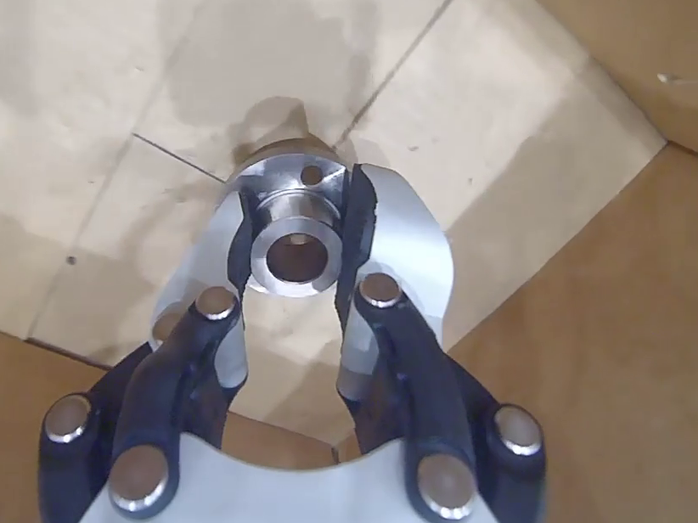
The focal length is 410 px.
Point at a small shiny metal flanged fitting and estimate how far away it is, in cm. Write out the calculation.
Pixel: (292, 264)
Edges: (286, 140), (286, 296)
Span in the image = 296 - 140 = 156 px
Physical span ≈ 4.9 cm
Depth = focal length · physical span / span in the image = 410 · 4.9 / 156 = 12.9 cm
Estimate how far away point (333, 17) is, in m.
0.13
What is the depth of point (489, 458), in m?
0.07
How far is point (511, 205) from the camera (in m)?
0.17
